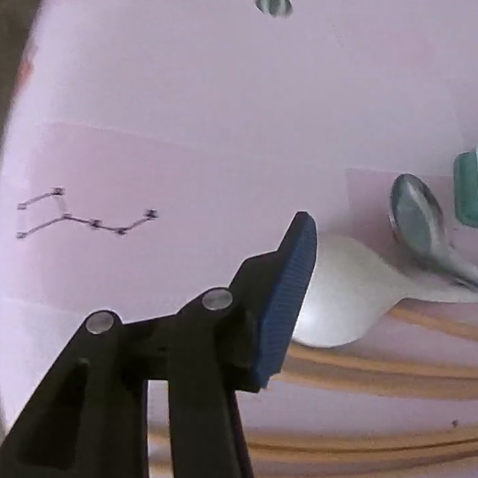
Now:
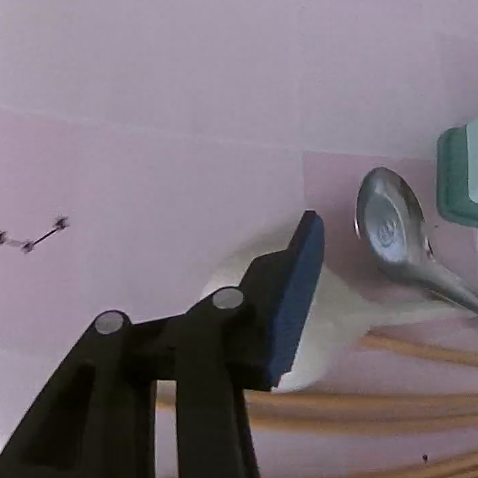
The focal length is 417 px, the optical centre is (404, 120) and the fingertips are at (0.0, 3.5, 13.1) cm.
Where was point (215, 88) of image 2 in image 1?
[271, 119]
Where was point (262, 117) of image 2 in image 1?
[312, 142]
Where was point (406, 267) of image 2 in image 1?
[432, 258]
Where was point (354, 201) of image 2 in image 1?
[388, 202]
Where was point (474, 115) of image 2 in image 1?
out of view
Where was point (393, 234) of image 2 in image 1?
[420, 225]
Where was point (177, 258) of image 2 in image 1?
[247, 244]
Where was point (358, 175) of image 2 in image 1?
[390, 182]
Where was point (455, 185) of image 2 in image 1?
[469, 194]
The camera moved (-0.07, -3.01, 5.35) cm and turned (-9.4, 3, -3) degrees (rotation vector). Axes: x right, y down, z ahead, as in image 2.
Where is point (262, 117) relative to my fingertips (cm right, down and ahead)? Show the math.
Same point in image 1: (312, 142)
Lens distortion: small
Without the rotation = (312, 142) rotated by (9.4, -3, 3) degrees = (289, 68)
Disparity in y = 68 - 117 = -49 px
Pixels from centre = 68 - 120 = -52 px
Depth = (focal length × move down - pixels from centre × move ahead) / disparity = (417 × (-3.01) - (-52) × 5.35) / (-49) = (-1255.17 - (-278.2)) / (-49) = -976.97 / (-49) = 19.9 cm
Right of the camera ≈ -7.1 cm
Down from the camera ≈ -0.1 cm
Offset = (right, down, depth) - fingertips = (-7.1, -0.1, 19.9) - (0.0, 3.5, 13.1) = (-7.1, -3.6, 6.8) cm
Between the fingers? no
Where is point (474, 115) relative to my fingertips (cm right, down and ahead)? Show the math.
Same point in image 1: out of view, so can't triangulate
Estimated depth ≈ 28.0 cm
Right of the camera = (x - centre x) × depth / focal length = (474 - 404) × 28.0 / 417 = 4.7 cm
Down from the camera = (y - centre y) × depth / focal length = (115 - 120) × 28.0 / 417 = -0.3 cm
Offset = (right, down, depth) - fingertips = (4.7, -0.3, 28.0) - (0.0, 3.5, 13.1) = (4.7, -3.8, 14.9) cm
Between the fingers? no
